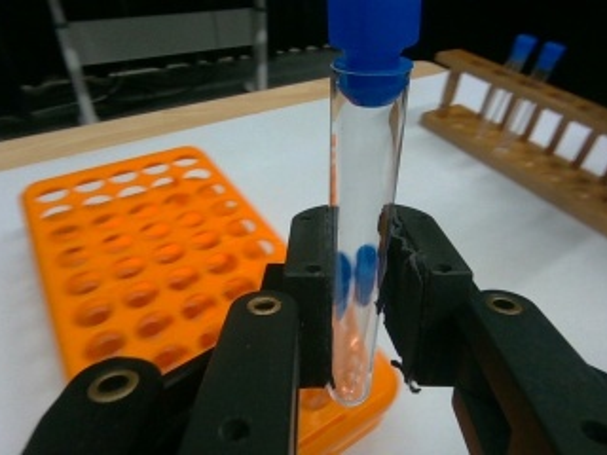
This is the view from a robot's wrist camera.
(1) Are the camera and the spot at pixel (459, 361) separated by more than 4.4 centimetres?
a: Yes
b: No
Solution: a: Yes
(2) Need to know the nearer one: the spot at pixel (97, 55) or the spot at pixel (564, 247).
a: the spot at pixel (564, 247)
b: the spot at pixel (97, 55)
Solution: a: the spot at pixel (564, 247)
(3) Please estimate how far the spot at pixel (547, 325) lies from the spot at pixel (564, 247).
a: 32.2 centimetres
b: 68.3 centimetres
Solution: a: 32.2 centimetres
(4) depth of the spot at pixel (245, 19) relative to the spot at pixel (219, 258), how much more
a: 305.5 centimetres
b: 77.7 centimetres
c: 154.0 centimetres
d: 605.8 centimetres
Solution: c: 154.0 centimetres
